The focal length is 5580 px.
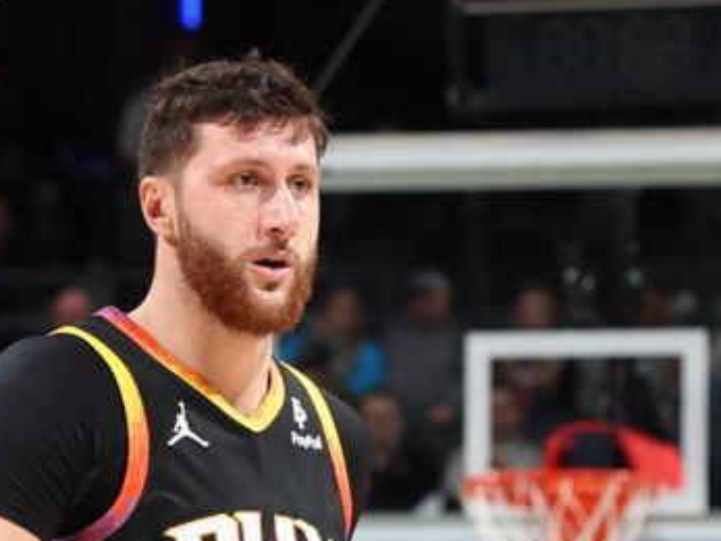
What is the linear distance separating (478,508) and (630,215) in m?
1.20

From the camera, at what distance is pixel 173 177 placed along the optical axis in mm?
8057

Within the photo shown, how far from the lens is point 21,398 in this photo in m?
7.62

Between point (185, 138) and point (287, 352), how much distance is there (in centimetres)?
1125

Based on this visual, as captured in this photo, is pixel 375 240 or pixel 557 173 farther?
pixel 375 240

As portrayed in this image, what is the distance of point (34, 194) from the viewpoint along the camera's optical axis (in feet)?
113

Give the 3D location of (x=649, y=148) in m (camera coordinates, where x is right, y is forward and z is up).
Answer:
(0.87, 16.76, 0.36)

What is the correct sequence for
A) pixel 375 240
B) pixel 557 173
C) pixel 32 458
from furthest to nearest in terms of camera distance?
pixel 375 240, pixel 557 173, pixel 32 458

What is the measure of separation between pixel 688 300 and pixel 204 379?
9.00 metres

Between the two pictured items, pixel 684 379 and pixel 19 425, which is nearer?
pixel 19 425

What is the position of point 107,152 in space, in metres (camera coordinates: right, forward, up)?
(-1.71, 37.69, 0.79)

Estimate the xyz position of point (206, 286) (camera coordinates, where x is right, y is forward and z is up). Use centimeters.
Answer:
(-22, 799, -2)

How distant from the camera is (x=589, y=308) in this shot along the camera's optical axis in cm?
1729

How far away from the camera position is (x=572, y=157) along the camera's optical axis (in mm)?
16903

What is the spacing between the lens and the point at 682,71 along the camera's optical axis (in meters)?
16.4

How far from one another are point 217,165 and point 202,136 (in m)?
0.08

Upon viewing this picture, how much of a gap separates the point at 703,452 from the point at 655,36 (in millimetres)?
1247

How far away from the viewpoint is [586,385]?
55.8 feet

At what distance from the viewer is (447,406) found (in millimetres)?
17510

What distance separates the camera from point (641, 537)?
16.3 m

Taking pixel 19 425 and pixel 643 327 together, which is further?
pixel 643 327

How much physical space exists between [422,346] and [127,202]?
1589 cm

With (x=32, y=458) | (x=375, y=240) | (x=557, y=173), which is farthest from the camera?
(x=375, y=240)
